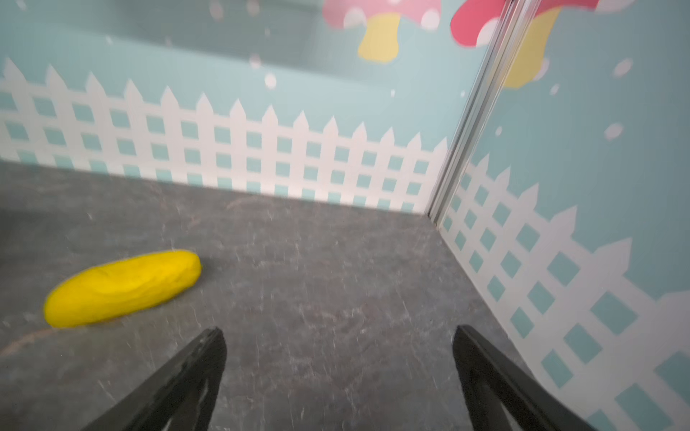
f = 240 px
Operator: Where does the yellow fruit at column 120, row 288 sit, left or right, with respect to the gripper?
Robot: left
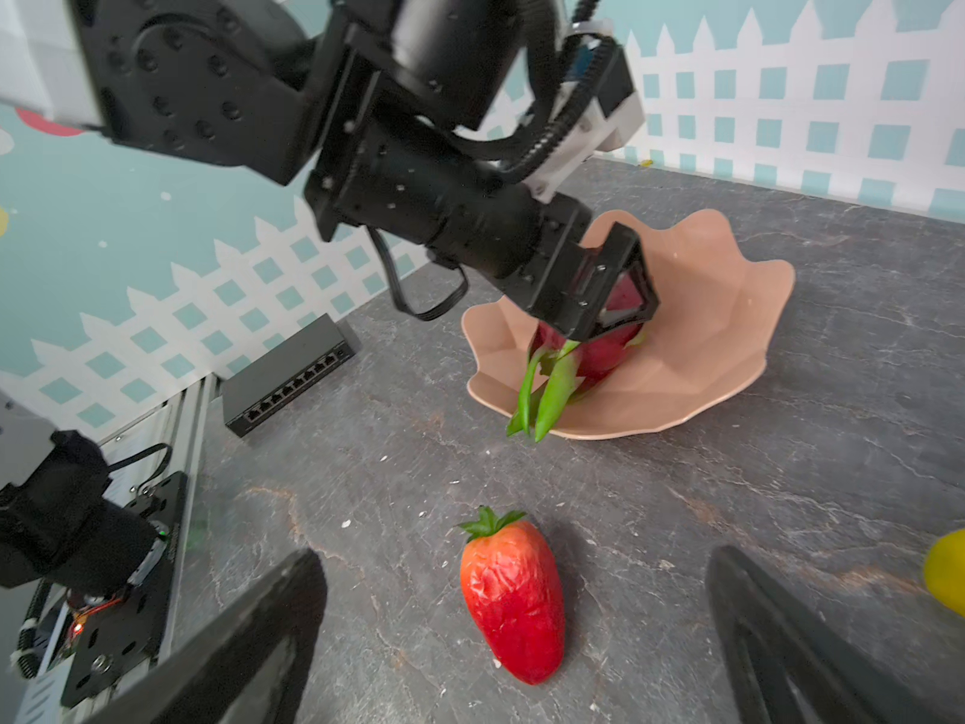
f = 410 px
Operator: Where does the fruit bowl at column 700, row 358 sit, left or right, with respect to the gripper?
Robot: right
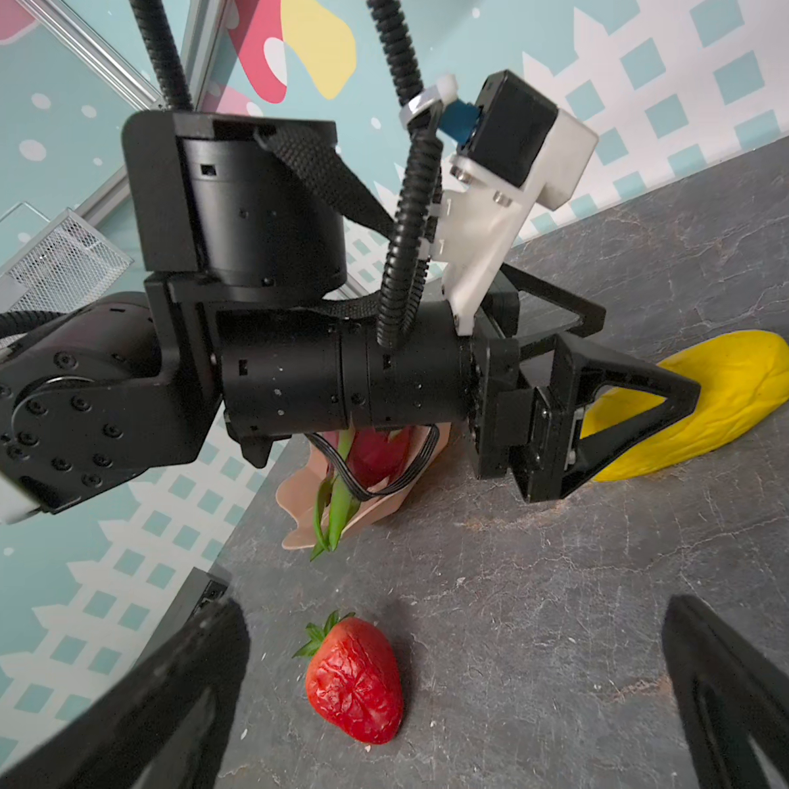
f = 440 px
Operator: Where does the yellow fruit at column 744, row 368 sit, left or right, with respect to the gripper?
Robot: right
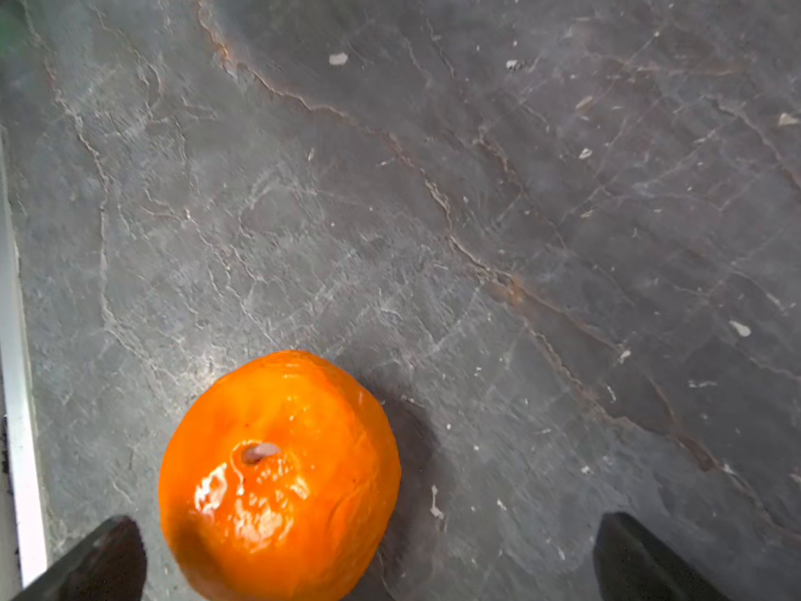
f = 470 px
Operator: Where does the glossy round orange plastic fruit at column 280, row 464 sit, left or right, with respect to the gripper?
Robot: left
